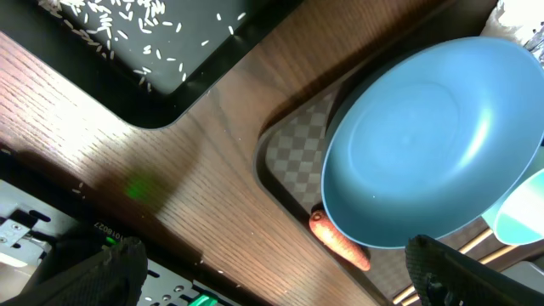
[request] right shift needed to reach the chopstick near (471, 243)? Write 1 for yes and 0 for no.
[reply] 1
[request] If the hand keeps moving straight where it points, how far until the fingertips are level with the chopstick near (471, 243)? I need it in millimeters.
[reply] 218 mm
